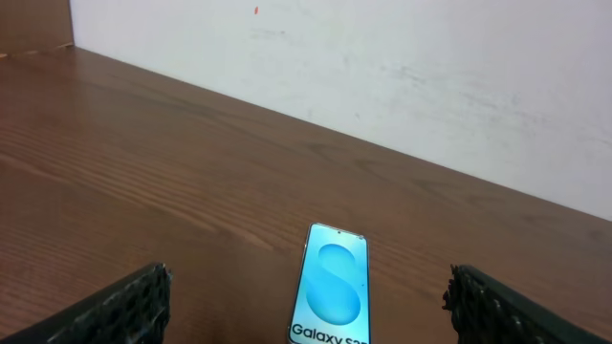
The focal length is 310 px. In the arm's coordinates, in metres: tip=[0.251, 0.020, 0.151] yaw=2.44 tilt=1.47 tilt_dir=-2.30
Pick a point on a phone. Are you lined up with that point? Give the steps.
Phone: at (330, 319)
Where the gripper would land if lowered vertically: below the picture
Gap right in the picture ≈ 0.065 m
Gap up in the picture ≈ 0.094 m
Picture right, in the arm's axes = (cos(yaw), sin(yaw)) = (cos(2.44), sin(2.44)) = (-0.764, 0.645)
Picture up, in the arm's axes = (-sin(yaw), cos(yaw)) = (-0.645, -0.764)
Move = gap right · picture right + gap up · picture up = 0.065 · (-0.764, 0.645) + 0.094 · (-0.645, -0.764) = (-0.110, -0.030) m
Target = tip + move = (0.251, 0.020) + (-0.110, -0.030) = (0.141, -0.010) m
Distance to move = √((-0.110)² + (-0.030)²) = 0.114 m
Lined up (within 0.02 m)? 0.114 ≥ 0.02, so no
